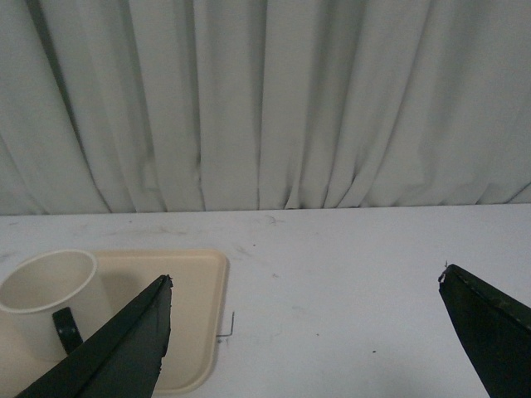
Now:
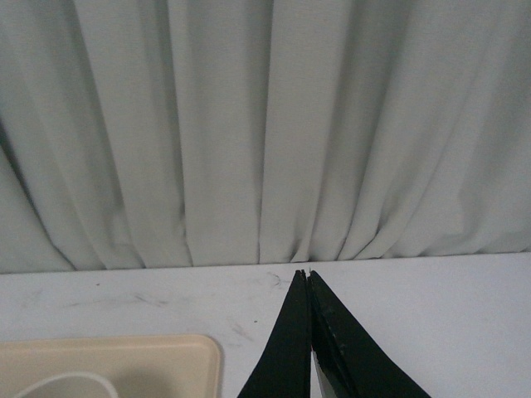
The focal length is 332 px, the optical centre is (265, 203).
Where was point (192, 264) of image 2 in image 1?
[204, 209]
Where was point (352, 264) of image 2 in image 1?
[334, 210]
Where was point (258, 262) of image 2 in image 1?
[258, 208]
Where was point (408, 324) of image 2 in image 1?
[374, 250]
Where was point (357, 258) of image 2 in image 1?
[339, 206]
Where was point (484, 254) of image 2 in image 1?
[445, 206]
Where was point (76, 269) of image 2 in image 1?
[112, 211]
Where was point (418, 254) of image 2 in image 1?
[390, 205]
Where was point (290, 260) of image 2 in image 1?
[284, 207]
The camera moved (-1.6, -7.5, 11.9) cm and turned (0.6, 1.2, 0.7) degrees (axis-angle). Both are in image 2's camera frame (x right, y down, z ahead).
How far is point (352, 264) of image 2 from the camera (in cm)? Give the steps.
In image 1: (334, 210)
Lens distortion: small
Corrected for the turn = (334, 210) rotated by (-0.6, -1.2, -0.7) degrees = (327, 213)
Parallax in y = 213 - 264 = -51 px
Pixels from centre = 213 - 203 = 10 px
Depth = (focal length · move down - pixels from centre · move ahead) / parallax = (332 · (-7.5) - 10 · 11.9) / (-51) = (-2490 - 119) / (-51) = -2609 / (-51) = 51.2 cm
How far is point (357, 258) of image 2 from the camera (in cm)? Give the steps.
In image 1: (339, 206)
Lens distortion: small
Corrected for the turn = (339, 206) rotated by (-0.6, -1.2, -0.7) degrees = (332, 209)
Parallax in y = 209 - 258 = -49 px
Pixels from centre = 209 - 203 = 6 px
Depth = (focal length · move down - pixels from centre · move ahead) / parallax = (332 · (-7.5) - 6 · 11.9) / (-49) = (-2490 - 71.4) / (-49) = -2561.4 / (-49) = 52.3 cm
